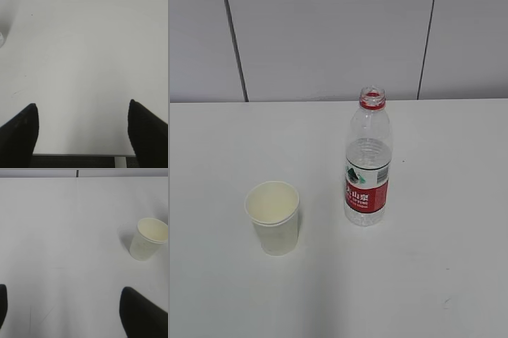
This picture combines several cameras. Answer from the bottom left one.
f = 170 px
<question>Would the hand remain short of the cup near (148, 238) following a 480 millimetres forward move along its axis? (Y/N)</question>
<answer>N</answer>
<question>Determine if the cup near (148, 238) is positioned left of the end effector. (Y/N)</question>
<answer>N</answer>
